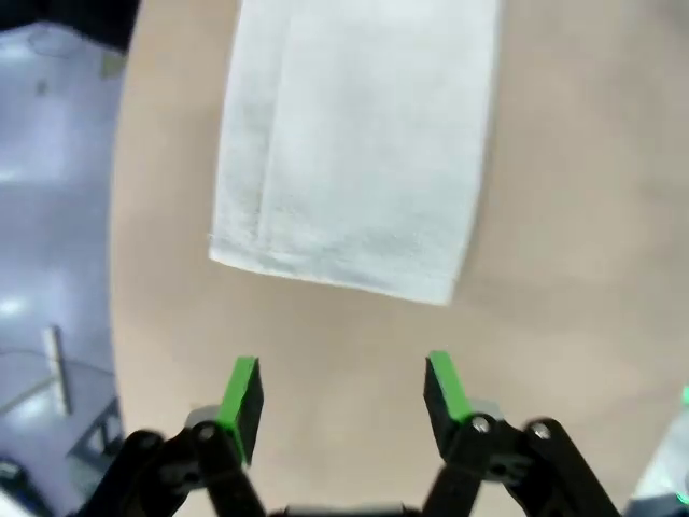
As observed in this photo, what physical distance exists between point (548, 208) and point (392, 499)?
30.5 cm

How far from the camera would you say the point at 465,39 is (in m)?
0.246

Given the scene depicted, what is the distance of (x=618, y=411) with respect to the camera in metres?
0.291

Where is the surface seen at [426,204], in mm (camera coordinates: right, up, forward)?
(62, 45, 280)

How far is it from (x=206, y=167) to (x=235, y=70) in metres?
0.082

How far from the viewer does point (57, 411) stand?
1.595 m

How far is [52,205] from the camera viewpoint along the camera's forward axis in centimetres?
135.0

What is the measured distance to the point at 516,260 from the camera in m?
0.279

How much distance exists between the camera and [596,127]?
246 millimetres

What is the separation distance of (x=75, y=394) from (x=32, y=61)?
163.2 centimetres

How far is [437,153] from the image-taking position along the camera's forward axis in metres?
0.270

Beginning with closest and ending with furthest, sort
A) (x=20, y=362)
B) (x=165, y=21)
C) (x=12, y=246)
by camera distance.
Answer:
(x=165, y=21) → (x=12, y=246) → (x=20, y=362)

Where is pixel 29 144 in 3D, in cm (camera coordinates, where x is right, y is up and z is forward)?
(-143.2, 55.4, 131.1)

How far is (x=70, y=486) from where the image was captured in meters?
1.719

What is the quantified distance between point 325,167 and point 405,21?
0.129 m

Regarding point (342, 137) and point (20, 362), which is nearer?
point (342, 137)

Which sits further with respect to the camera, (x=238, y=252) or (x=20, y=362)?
(x=20, y=362)

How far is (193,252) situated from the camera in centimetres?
31.5

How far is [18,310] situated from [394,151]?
83.98 inches

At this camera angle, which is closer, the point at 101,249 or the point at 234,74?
the point at 234,74

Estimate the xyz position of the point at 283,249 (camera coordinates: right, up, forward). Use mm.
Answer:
(-46, 13, 302)

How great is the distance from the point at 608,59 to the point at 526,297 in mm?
210

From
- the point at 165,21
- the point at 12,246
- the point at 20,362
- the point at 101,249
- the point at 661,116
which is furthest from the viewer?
the point at 20,362
